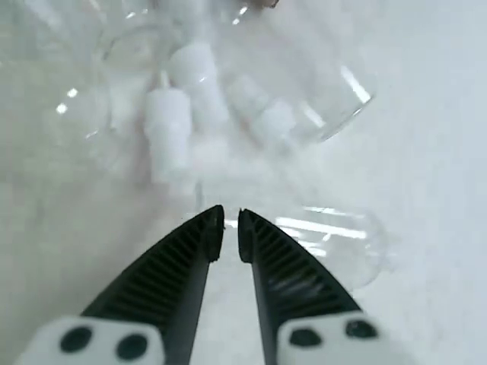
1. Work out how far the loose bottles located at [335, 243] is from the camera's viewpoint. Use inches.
about 8.1 inches
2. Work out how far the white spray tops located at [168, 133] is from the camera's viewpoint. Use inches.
about 6.8 inches
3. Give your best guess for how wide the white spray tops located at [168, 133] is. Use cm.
about 2.3 centimeters
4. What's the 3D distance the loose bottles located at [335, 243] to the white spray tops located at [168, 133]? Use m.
about 0.116 meters
